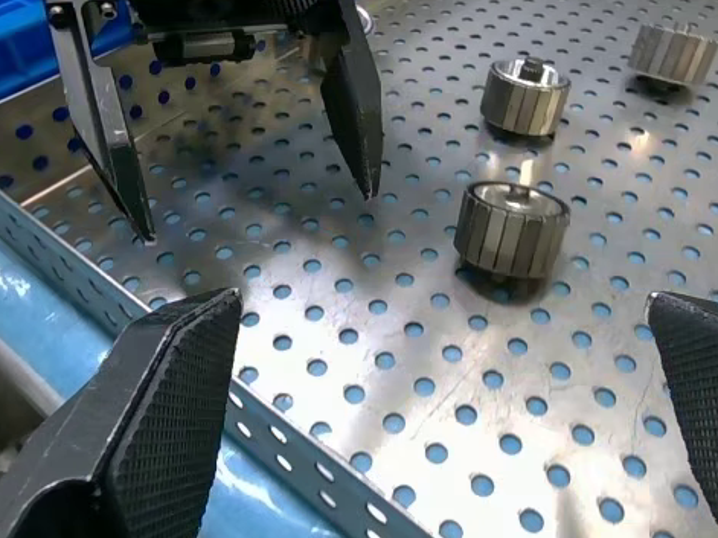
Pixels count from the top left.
The roller measures 1.4 inches across.
The roller is at a depth of 7.4 inches.
